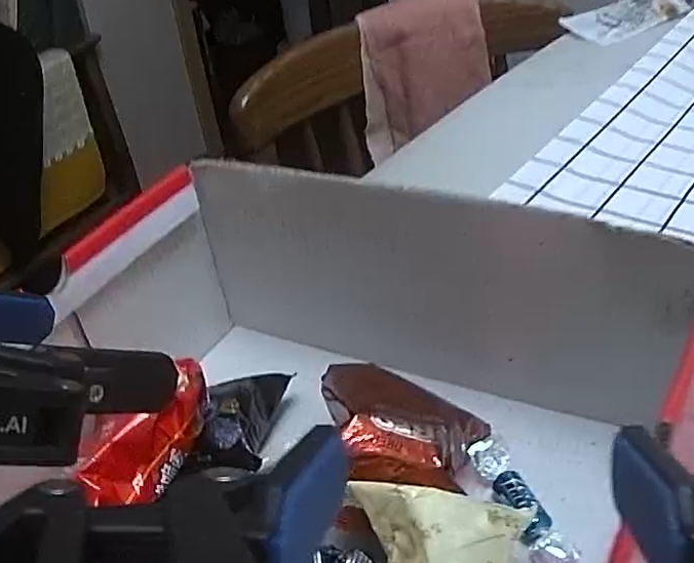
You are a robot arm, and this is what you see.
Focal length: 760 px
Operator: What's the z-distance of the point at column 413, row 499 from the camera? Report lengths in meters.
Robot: 0.242 meters
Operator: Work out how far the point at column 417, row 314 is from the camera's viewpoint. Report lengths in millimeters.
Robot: 372 millimeters
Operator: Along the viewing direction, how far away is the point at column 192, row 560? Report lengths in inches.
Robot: 3.0 inches
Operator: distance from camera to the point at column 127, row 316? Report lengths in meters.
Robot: 0.386 meters
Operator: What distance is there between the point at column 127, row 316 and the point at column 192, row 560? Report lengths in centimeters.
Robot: 32.4 centimeters
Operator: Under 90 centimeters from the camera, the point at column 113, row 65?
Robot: nope
